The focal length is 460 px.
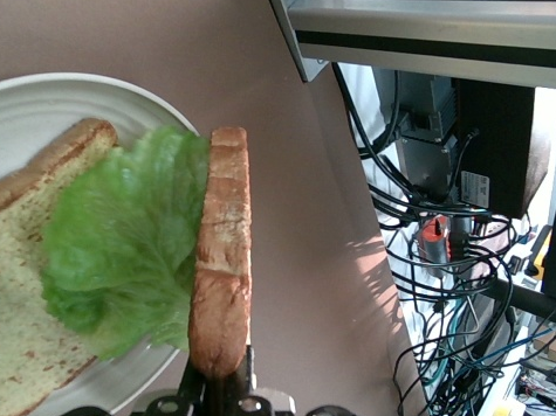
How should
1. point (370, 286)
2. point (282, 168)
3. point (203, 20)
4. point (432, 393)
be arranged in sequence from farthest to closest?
point (432, 393)
point (370, 286)
point (282, 168)
point (203, 20)

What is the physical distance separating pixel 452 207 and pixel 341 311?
176mm

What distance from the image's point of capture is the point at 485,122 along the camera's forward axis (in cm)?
44.7

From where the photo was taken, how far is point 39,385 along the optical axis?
9.26 inches

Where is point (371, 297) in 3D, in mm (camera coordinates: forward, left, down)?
(576, -116, 111)

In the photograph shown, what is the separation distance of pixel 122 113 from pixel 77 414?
0.155 meters

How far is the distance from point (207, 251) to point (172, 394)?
0.141 feet

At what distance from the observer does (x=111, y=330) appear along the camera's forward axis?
23.3cm

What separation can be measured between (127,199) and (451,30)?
0.614 feet

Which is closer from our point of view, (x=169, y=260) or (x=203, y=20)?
(x=169, y=260)

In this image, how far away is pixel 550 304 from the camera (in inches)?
32.98

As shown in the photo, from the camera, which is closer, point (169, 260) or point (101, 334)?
point (169, 260)

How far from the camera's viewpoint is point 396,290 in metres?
0.632

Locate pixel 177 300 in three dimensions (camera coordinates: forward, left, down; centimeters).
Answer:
(21.2, 4.8, 4.4)

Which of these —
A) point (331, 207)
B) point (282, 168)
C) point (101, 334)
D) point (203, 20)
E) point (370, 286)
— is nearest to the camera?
point (101, 334)

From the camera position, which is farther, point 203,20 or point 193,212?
point 203,20

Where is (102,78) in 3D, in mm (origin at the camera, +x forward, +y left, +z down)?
(206, 82, -61)

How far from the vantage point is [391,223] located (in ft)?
1.788

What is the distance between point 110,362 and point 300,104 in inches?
8.90

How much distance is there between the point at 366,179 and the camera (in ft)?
1.556

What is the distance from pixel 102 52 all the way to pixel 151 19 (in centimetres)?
3.4

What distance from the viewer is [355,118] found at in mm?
402

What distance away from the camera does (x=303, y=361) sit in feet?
1.613
